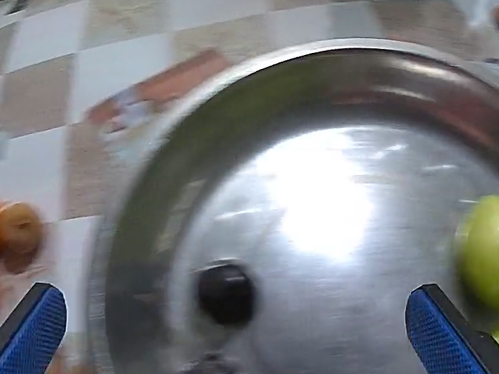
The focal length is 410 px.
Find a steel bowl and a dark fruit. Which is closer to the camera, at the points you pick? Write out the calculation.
Steel bowl: pixel (329, 167), depth ~ 19.8 cm
Dark fruit: pixel (225, 289), depth ~ 15.9 cm
Compare the depths: 15.9 < 19.8
Answer: dark fruit
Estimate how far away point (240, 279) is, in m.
0.160
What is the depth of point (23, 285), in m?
0.196
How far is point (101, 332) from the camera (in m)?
0.148
